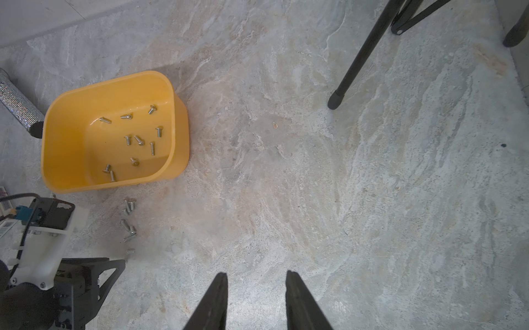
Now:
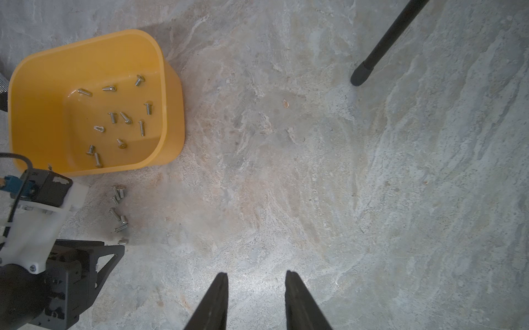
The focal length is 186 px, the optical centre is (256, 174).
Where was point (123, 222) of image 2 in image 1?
[132, 232]
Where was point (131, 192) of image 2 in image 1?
[141, 205]
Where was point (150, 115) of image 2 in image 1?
[160, 137]
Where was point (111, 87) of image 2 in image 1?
[127, 116]
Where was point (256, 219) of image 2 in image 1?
[251, 225]
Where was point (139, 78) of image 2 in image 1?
[152, 108]
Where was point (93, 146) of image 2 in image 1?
[109, 165]
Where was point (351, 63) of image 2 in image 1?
[327, 91]
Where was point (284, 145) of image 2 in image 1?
[274, 160]
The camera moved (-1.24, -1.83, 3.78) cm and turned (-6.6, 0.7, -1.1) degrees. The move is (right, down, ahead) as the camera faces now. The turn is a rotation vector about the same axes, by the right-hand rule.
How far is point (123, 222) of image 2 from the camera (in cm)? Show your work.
Same point in image 1: (132, 232)
Lens distortion: small
Without the rotation = (132, 232) rotated by (6.6, -0.7, 1.1) degrees = (131, 207)
Disparity in y = 207 − 222 = -15 px
Pixels from centre = 207 − 174 = 33 px
Depth = (focal length × move down − pixels from centre × move ahead) / disparity = (186 × (-1.83) − 33 × 3.78) / (-15) = (-340.38 − 124.74) / (-15) = -465.12 / (-15) = 31.0 cm
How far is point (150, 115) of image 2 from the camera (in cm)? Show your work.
Same point in image 1: (160, 137)
Lens distortion: small
Without the rotation = (160, 137) rotated by (6.6, -0.7, 1.1) degrees = (155, 112)
Disparity in x = 155 − 150 = 5 px, too small to triangulate
Depth ≈ 29.9 cm
